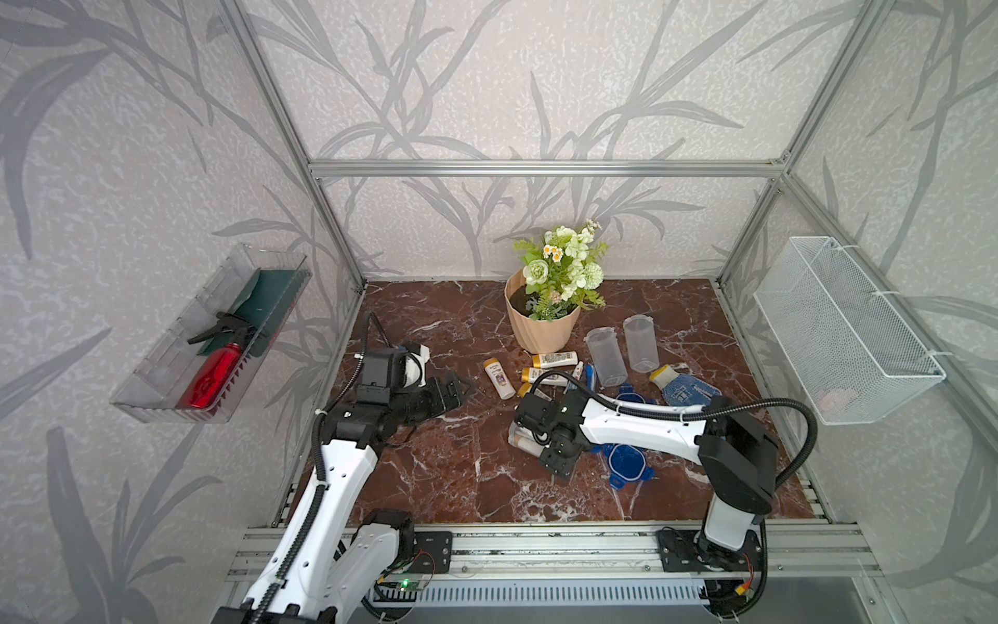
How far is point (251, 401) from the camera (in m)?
0.802
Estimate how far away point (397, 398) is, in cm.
61.7
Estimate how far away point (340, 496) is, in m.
0.456
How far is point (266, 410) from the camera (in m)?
0.847
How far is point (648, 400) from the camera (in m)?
0.961
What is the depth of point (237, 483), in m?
0.760
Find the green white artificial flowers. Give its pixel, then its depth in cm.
(567, 271), 86.1 cm
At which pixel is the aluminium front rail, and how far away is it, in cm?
(469, 554), 76.1 cm
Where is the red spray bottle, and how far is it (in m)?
(213, 378), 0.596 m
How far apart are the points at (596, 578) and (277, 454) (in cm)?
74.0
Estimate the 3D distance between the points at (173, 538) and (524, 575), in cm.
59.8
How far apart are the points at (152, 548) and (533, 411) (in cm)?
62.0
